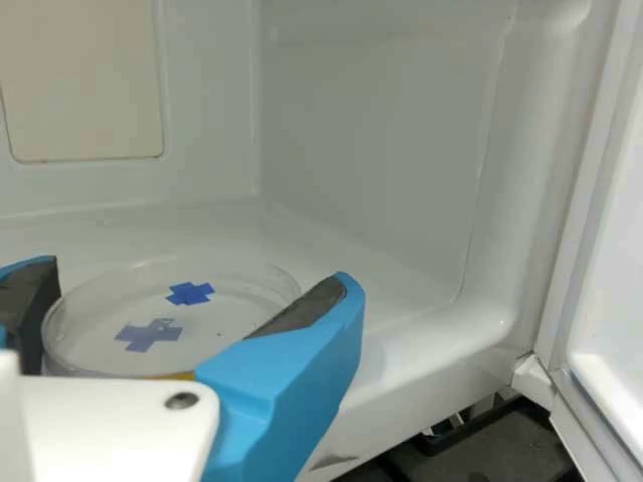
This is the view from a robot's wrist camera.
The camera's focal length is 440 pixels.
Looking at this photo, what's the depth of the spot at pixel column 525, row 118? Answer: Close to 19.2 cm.
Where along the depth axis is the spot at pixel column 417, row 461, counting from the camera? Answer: About 20.4 cm.
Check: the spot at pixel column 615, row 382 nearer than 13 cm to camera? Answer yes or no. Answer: No
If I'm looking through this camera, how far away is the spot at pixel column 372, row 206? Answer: It's about 29.0 cm away.
